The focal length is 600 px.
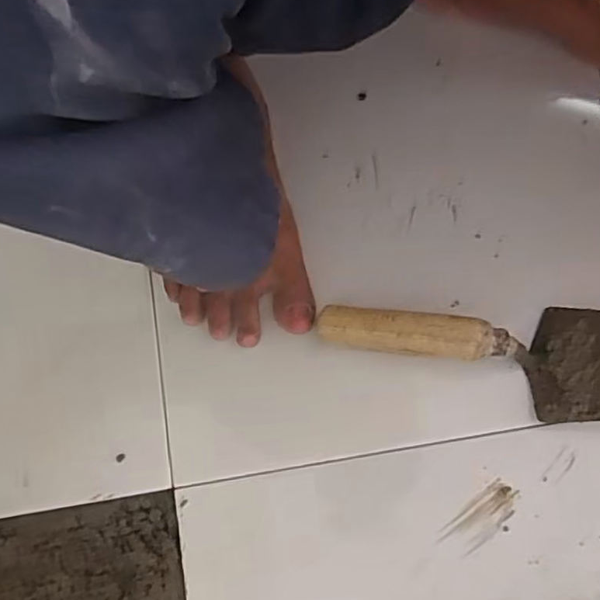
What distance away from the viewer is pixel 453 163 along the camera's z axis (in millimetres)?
517

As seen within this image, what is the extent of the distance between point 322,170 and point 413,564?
1.075 ft

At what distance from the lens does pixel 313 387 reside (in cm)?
47.2

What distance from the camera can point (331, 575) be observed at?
0.417m

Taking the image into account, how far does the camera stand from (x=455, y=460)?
42.9 cm

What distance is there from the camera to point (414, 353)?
42.8 centimetres

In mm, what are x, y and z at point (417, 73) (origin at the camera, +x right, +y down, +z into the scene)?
(107, -189, 548)

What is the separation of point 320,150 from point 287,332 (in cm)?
15.9

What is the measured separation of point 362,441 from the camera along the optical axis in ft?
1.483

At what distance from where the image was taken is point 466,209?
0.499 m

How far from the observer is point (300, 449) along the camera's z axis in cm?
45.8

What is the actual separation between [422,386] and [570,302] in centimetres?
13.5

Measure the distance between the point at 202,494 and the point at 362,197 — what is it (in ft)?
0.889

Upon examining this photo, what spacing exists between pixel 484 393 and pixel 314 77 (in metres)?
0.303

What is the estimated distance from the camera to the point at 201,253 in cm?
28.4

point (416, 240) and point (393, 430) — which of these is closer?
point (393, 430)

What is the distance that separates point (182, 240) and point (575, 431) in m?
0.324

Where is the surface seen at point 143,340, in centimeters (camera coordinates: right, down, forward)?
(-11.9, 3.7, 49.6)

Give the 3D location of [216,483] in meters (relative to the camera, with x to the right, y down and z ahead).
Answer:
(-0.061, 0.143, 0.451)
